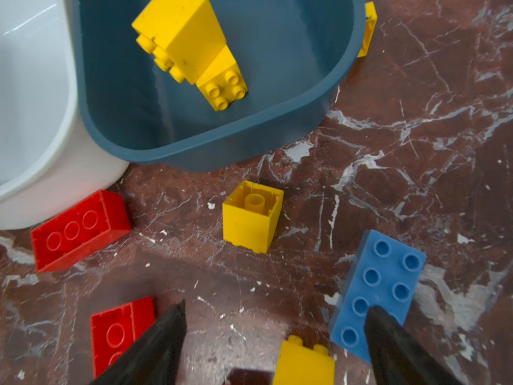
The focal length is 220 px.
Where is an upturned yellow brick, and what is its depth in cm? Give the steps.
Location: (251, 216)
Endpoints: (241, 246), (258, 184)
Size in the image = √((258 − 241)² + (246 − 184)²) = 64 px
True size ≈ 4.2 cm
Distance = focal length × true size ÷ size in the image = 220 × 4.2 ÷ 64 = 14.4 cm
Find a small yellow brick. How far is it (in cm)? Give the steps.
Location: (303, 362)
Endpoints: (278, 359), (334, 359)
Size in the image = 334 − 278 = 56 px
True size ≈ 3.3 cm
Distance = focal length × true size ÷ size in the image = 220 × 3.3 ÷ 56 = 13.0 cm
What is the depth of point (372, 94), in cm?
17.0
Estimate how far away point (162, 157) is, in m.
0.113
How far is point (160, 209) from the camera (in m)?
0.181
